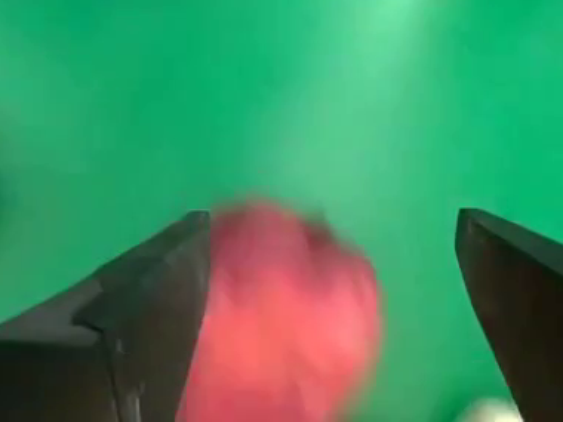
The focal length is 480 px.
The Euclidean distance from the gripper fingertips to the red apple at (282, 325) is 27 millimetres.
